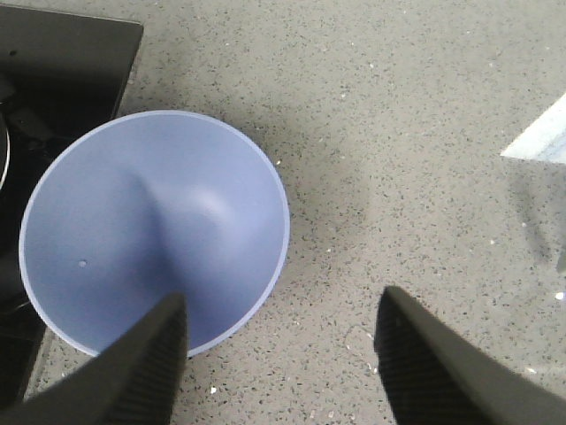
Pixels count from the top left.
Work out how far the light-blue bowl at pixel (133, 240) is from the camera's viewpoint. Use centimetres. 30.5
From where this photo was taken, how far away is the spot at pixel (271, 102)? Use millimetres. 364
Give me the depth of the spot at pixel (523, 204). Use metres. 0.337
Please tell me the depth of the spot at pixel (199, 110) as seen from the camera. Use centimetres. 35.9
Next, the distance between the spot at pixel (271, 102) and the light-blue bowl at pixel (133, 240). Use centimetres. 15.7
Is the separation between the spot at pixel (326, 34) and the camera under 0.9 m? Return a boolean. True
